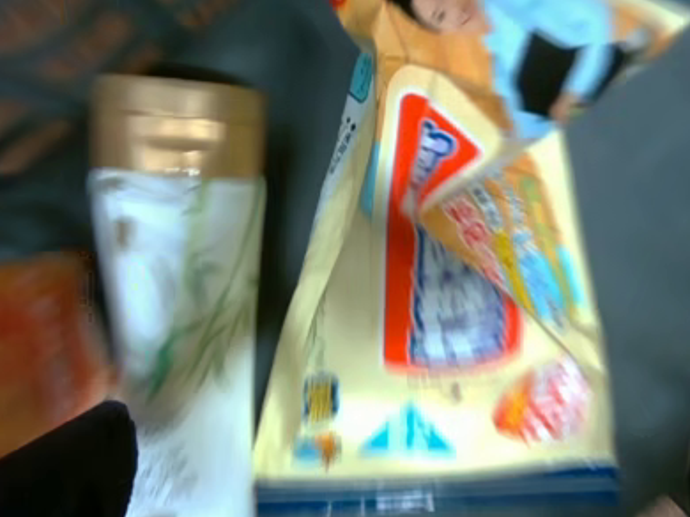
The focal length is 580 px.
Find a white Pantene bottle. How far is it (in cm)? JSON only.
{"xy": [177, 186], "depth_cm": 15.5}
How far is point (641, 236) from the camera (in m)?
0.221
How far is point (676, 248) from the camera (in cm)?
22.3
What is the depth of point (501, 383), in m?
0.189
